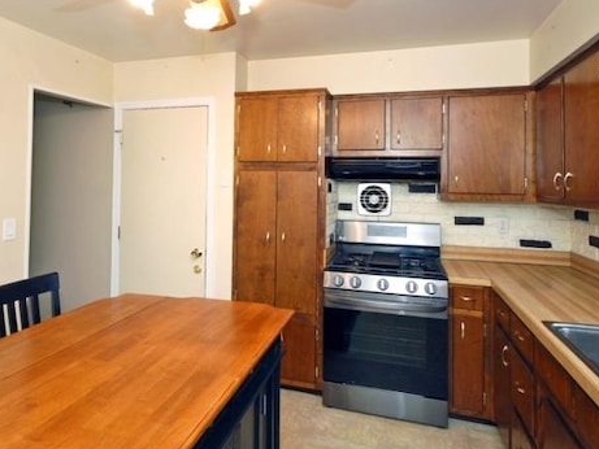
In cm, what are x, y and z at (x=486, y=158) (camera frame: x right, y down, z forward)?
(127, -45, 289)

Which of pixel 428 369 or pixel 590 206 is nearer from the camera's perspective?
pixel 590 206

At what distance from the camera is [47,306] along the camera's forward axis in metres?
3.59

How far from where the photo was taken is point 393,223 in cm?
323

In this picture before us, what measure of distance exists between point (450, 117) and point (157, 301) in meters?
2.27

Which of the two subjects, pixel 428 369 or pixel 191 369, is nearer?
pixel 191 369

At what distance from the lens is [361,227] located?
3.29 m

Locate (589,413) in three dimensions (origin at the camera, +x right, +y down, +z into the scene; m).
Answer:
(0.86, 0.56, 1.31)

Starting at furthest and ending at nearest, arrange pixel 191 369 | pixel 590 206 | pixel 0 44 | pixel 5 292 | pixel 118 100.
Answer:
pixel 118 100 > pixel 0 44 > pixel 590 206 > pixel 5 292 > pixel 191 369

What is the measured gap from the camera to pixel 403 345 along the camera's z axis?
2.68 meters

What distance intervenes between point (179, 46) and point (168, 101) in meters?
0.48

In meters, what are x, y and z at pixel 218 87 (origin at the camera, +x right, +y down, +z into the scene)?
(-0.64, -1.08, 3.14)

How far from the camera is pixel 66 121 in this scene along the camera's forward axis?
3459mm

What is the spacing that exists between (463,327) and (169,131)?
2.58 metres

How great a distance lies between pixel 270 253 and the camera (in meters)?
3.00

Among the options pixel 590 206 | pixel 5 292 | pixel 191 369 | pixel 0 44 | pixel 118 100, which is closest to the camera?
pixel 191 369

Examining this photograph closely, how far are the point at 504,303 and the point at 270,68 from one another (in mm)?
2423

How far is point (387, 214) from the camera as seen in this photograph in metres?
3.28

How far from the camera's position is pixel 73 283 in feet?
11.4

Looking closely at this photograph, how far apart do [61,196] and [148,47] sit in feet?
5.10

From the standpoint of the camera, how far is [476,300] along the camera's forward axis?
8.63ft

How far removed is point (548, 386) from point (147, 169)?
2972mm

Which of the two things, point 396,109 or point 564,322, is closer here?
point 564,322
